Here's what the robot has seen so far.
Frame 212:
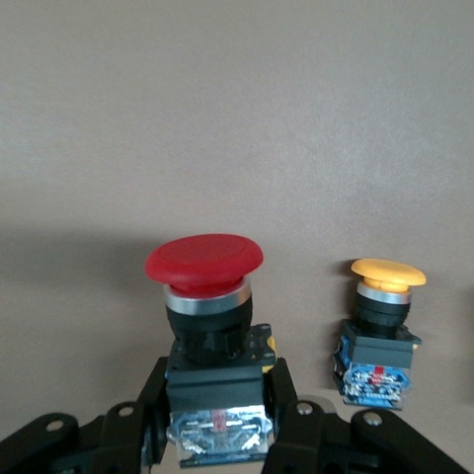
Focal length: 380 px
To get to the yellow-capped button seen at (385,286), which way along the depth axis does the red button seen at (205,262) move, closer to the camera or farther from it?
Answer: farther
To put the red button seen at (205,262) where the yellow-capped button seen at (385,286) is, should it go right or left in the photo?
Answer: right
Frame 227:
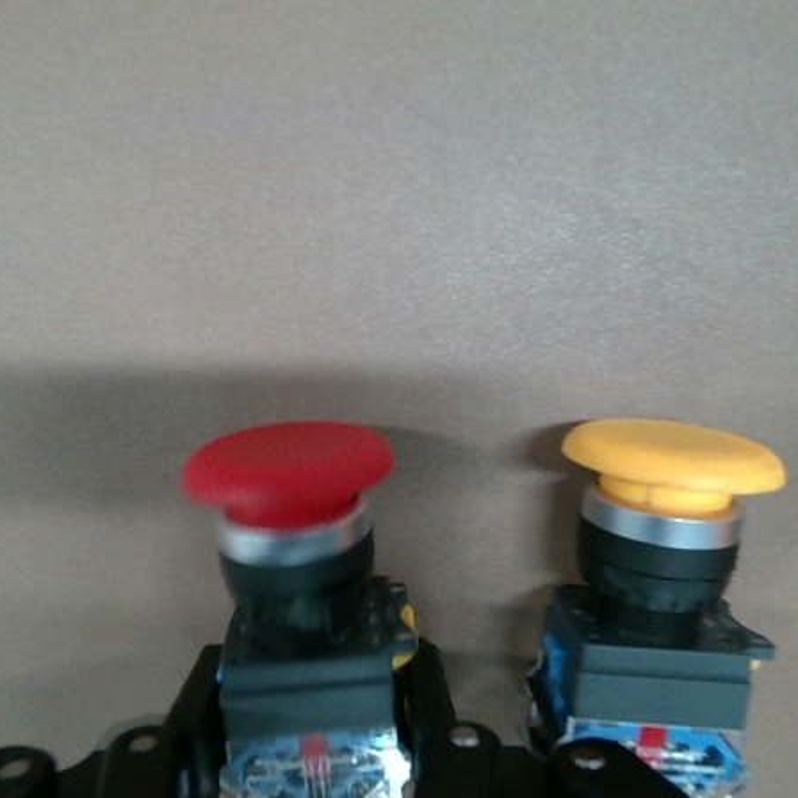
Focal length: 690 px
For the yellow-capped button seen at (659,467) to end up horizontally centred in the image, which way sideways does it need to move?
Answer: left
